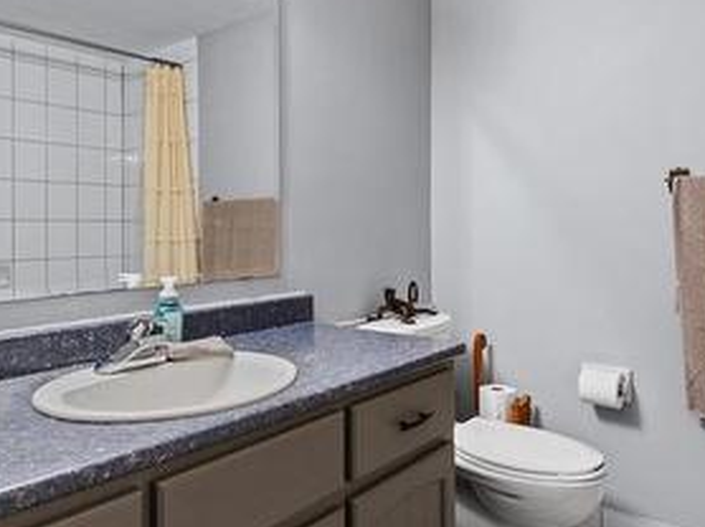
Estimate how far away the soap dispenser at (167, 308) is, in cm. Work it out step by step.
Opposite edges: (169, 276), (168, 340)
Physical size ≈ 15.9 cm
Size in pixels = sqrt((169 - 168)^2 + (340 - 276)^2) = 64 px
Focal length ≈ 610 px
Distance = focal length * physical size / size in pixels = 610 * 15.9 / 64 = 151.5 cm
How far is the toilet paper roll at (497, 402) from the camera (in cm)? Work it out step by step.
Opposite edges: (478, 393), (517, 393)
Physical size ≈ 14.4 cm
Size in pixels = 517 - 478 = 39 px
Distance = focal length * physical size / size in pixels = 610 * 14.4 / 39 = 225.2 cm
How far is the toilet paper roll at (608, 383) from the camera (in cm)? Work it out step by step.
Opposite edges: (577, 386), (632, 386)
Physical size ≈ 19.3 cm
Size in pixels = 632 - 577 = 55 px
Distance = focal length * physical size / size in pixels = 610 * 19.3 / 55 = 214.1 cm
